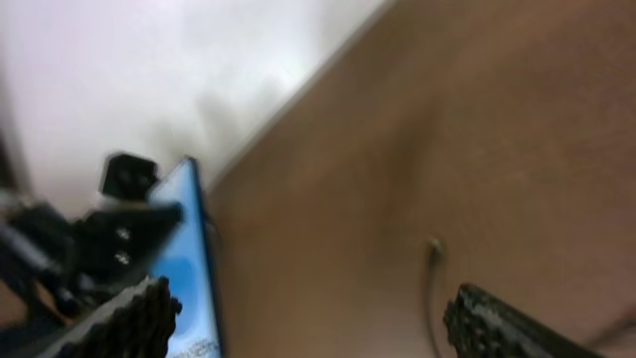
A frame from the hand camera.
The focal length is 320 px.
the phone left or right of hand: left
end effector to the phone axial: 10 cm
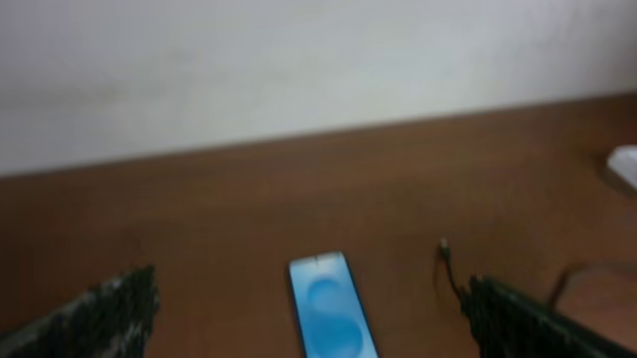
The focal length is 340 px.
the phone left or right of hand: right
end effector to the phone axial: 20 cm
